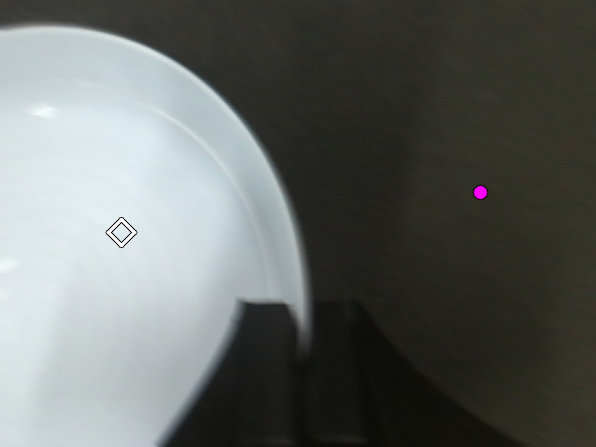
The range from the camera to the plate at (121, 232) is 0.151 meters.
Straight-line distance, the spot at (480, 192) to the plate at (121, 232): 0.133 meters.
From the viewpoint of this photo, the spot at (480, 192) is 0.181 meters away.
